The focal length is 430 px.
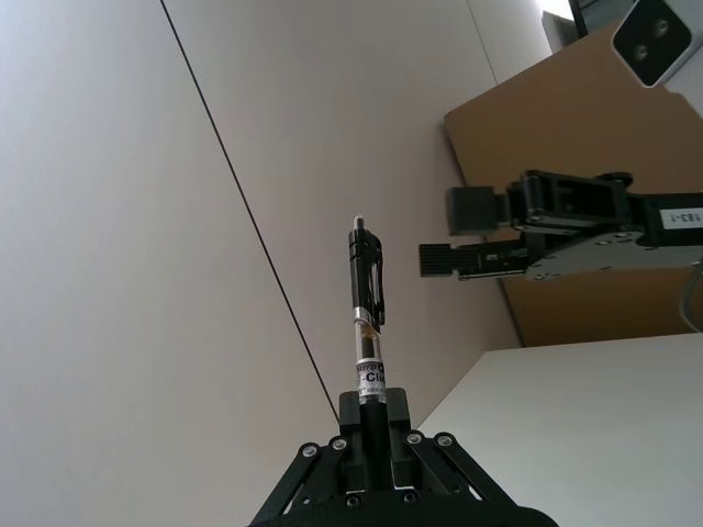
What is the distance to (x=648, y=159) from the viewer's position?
2.458 feet

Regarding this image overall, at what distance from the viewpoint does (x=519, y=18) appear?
4.694 ft

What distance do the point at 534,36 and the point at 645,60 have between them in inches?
57.65

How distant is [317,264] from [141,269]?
0.823ft

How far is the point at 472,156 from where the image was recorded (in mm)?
942

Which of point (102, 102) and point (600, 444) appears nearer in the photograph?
point (102, 102)

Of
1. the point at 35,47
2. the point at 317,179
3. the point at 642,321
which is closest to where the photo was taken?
the point at 35,47

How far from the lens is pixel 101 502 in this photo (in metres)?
0.398

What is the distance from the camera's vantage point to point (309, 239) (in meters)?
0.641

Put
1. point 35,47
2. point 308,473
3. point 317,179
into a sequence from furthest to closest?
point 317,179
point 35,47
point 308,473

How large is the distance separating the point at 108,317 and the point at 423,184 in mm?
623

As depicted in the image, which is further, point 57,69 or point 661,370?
point 661,370

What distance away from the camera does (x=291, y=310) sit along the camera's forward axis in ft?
1.950

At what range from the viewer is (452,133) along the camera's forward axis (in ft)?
3.151

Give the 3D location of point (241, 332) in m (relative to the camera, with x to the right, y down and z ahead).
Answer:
(-0.138, 0.093, 0.533)

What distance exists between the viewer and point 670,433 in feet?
1.750

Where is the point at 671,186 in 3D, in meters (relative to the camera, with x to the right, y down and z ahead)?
(0.550, -0.122, 0.740)

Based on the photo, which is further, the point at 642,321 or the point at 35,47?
the point at 642,321

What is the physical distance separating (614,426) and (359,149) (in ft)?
1.854

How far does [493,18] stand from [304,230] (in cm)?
104.7

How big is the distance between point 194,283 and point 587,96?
745 mm

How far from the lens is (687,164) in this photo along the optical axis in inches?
28.32

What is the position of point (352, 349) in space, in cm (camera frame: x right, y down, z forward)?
(-0.2, 14.0, 65.5)
